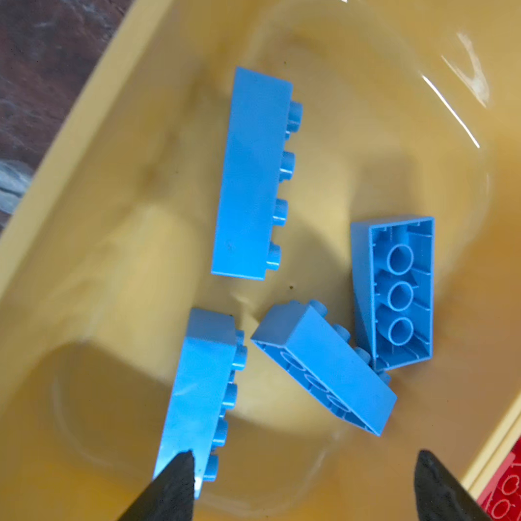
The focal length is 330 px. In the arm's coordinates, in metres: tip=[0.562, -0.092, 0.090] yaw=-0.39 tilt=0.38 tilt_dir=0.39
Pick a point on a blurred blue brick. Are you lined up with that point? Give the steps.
Blurred blue brick: at (199, 393)
Going straight down, the gripper lands at: (259, 365)
Error right in the image ≈ -0.027 m
Error up in the image ≈ 0.006 m (measured parallel to the ground, though from here the point appears below the landing spot)
Image right, in the arm's axes = (cos(yaw), sin(yaw)) = (cos(-0.39), sin(-0.39)) = (0.925, -0.380)
Image up, in the arm's axes = (-sin(yaw), cos(yaw)) = (0.380, 0.925)
Move = error right × image right + error up × image up = -0.027 × (0.925, -0.380) + 0.006 × (0.380, 0.925) = (-0.023, 0.016) m
Goal = tip + move = (0.562, -0.092) + (-0.023, 0.016) = (0.539, -0.076) m
Distance to move = √((-0.023)² + 0.016²) = 0.028 m
Lined up (within 0.02 m)? 0.028 ≥ 0.02, so no
